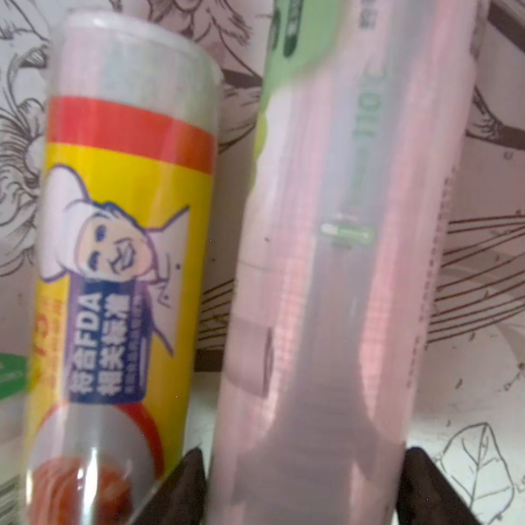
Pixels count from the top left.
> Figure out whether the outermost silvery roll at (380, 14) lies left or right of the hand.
right
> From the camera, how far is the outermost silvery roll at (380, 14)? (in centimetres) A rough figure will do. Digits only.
7
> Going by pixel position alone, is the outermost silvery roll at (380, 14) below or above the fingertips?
above
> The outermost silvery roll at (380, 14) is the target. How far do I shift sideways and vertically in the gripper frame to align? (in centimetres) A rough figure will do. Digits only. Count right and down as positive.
(1, -10)
